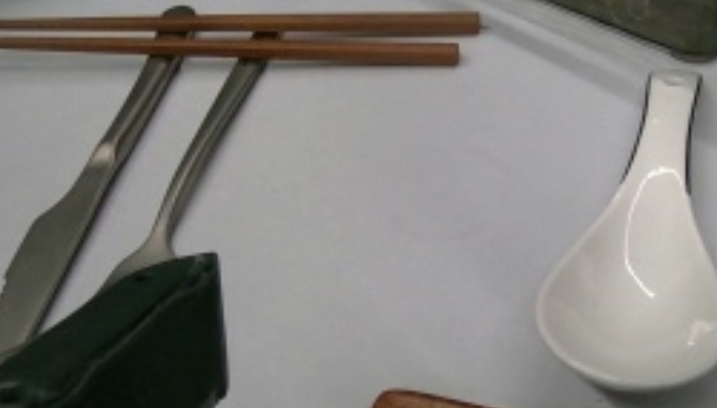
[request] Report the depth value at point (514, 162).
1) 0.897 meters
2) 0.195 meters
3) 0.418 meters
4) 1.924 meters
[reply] 2) 0.195 meters
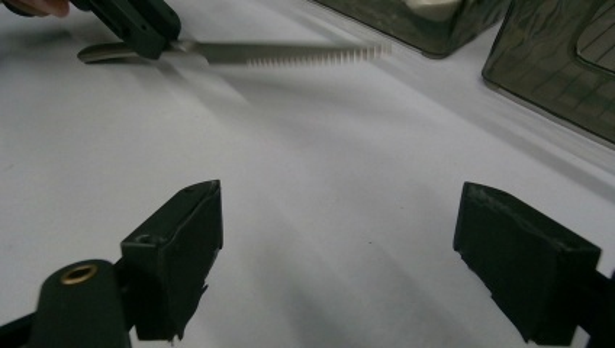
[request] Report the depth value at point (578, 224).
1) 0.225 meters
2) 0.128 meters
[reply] 2) 0.128 meters
